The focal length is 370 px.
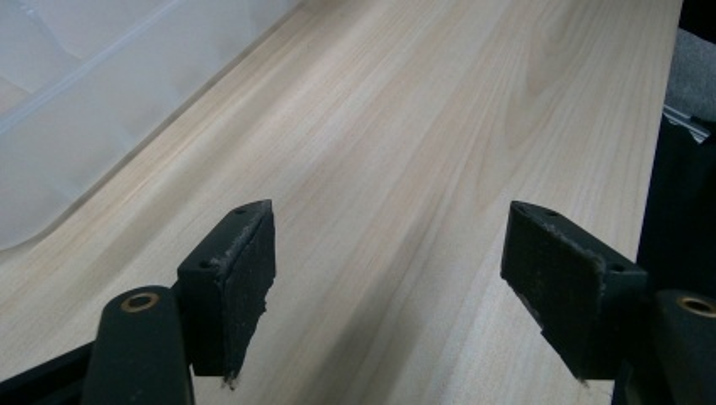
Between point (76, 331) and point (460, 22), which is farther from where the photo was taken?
point (460, 22)

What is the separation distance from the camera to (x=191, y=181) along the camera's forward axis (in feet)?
0.488

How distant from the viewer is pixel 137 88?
0.130m

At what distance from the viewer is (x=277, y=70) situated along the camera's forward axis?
18.1 cm

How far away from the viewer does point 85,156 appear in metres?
0.125

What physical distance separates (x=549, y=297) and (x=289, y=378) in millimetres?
86

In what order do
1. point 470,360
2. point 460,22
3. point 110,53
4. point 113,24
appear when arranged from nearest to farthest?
point 110,53 → point 470,360 → point 113,24 → point 460,22

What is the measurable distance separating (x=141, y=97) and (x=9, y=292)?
3.13 inches

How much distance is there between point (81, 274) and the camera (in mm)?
128

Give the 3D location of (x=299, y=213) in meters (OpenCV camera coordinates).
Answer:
(-0.024, 0.004, 0.149)

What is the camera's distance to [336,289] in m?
0.137

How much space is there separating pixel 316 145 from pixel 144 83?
69 mm

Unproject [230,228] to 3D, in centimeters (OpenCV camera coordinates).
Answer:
(-2.8, 0.6, 8.1)

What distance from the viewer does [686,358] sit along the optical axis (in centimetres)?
5.3

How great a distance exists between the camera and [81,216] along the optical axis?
0.137 metres

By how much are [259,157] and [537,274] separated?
117 mm

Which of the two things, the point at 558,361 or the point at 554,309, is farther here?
the point at 558,361
